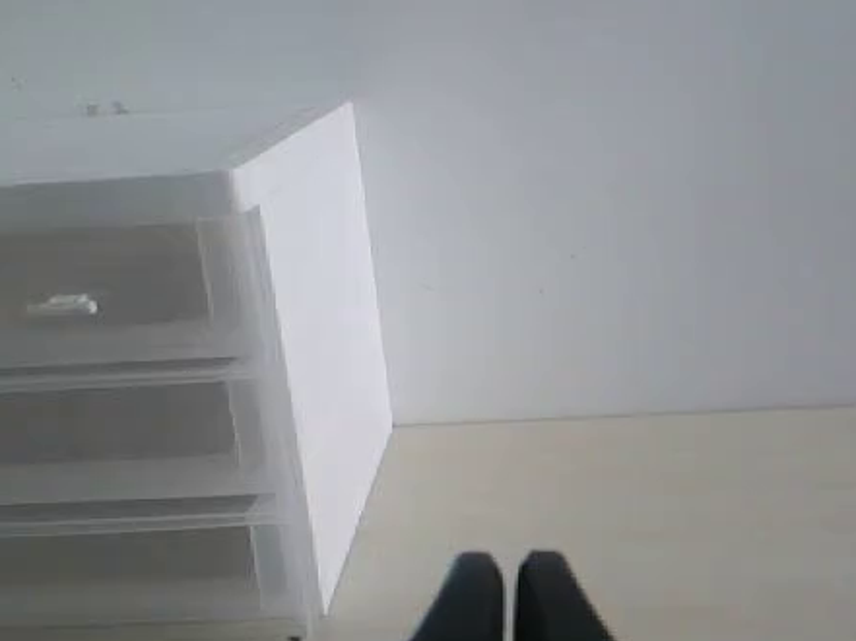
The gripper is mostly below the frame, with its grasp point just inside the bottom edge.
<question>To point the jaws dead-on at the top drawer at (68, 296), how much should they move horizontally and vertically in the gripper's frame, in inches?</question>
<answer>Left 7.8 inches, down 2.0 inches.</answer>
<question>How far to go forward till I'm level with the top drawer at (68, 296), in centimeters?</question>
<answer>31.4 centimeters.</answer>
